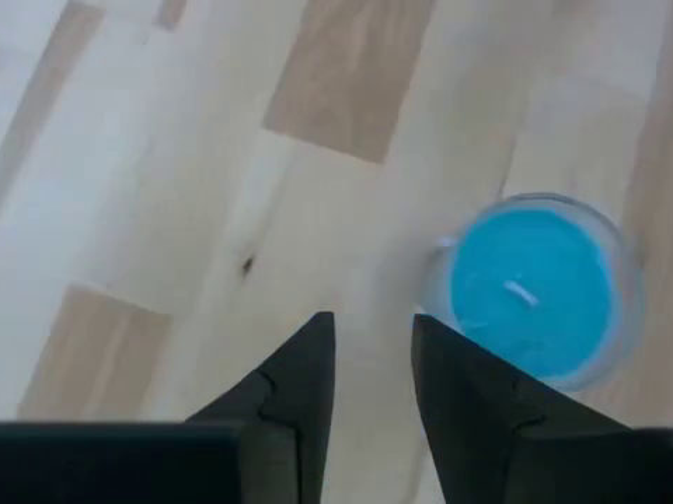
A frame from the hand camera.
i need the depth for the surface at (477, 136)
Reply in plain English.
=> Its depth is about 163 mm.
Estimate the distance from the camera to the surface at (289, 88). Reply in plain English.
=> About 164 mm from the camera.
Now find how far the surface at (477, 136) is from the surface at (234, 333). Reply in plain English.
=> Roughly 108 mm.
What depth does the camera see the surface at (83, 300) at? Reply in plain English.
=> 151 mm from the camera.
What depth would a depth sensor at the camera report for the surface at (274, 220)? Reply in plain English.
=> Approximately 157 mm.
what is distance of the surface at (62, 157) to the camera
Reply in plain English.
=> It's 159 mm away.
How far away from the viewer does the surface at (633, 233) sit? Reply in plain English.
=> Its depth is about 157 mm.
